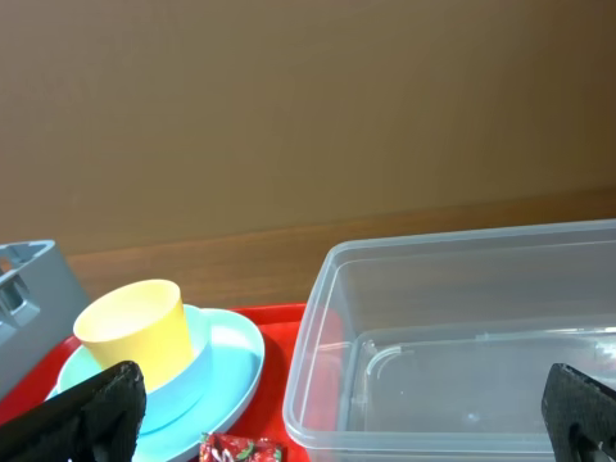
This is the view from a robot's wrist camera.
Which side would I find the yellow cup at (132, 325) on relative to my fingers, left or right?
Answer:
left
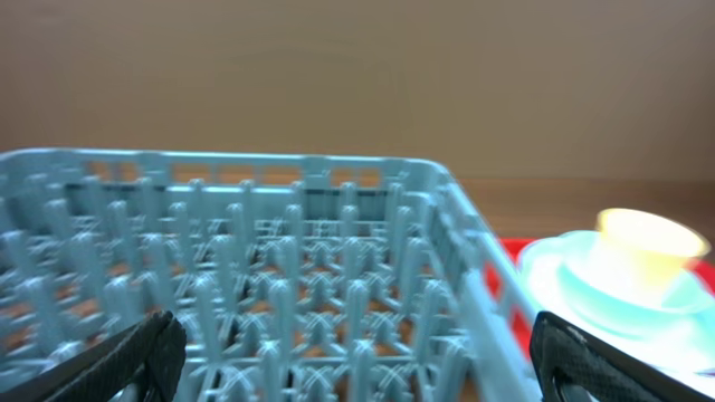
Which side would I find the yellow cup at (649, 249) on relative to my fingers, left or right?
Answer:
right
